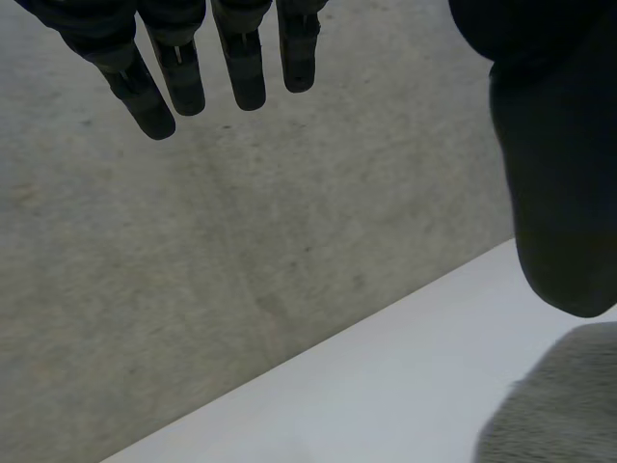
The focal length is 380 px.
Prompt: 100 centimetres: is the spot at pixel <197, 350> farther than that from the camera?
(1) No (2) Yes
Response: (1)

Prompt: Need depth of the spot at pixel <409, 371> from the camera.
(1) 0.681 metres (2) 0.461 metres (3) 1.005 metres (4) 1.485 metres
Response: (2)

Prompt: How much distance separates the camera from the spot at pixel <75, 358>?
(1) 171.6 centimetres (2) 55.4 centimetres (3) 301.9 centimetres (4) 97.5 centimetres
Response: (2)

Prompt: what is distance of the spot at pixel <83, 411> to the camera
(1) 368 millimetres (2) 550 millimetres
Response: (2)

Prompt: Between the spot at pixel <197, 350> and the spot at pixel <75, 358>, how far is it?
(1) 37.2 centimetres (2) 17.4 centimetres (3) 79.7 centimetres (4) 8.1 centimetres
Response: (2)

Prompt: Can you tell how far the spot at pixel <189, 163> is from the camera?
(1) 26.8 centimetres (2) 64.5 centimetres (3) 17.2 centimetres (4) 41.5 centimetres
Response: (2)

